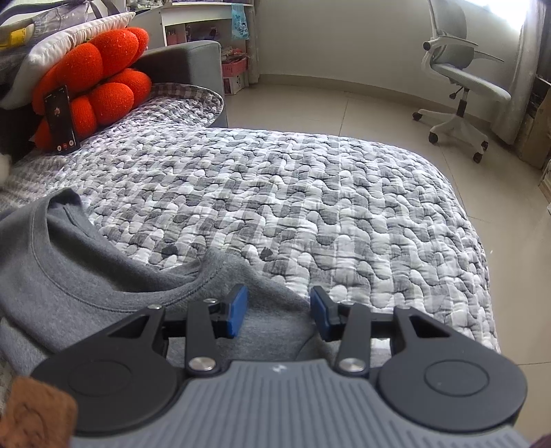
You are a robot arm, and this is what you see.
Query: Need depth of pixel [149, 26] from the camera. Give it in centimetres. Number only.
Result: 81.8
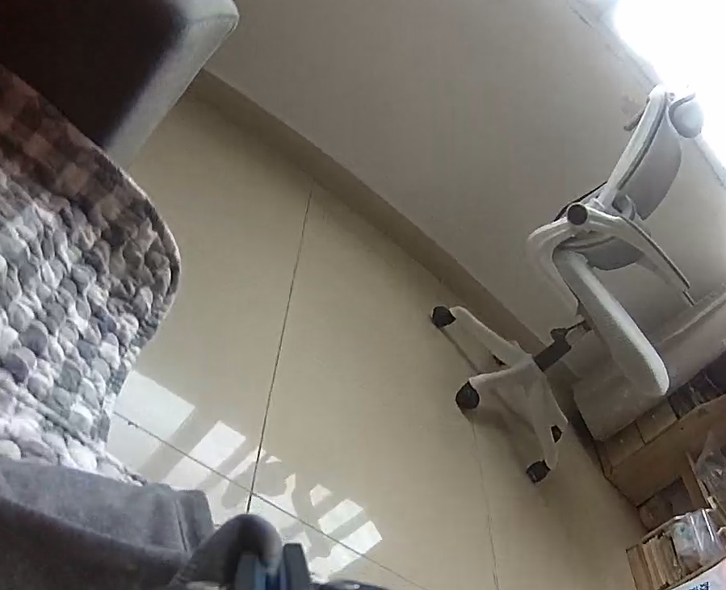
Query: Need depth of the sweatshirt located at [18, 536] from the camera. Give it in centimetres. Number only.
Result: 14.3
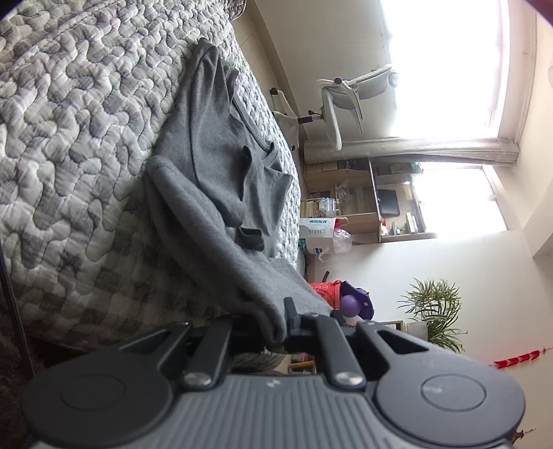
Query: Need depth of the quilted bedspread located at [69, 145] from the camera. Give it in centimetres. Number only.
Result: 11.9
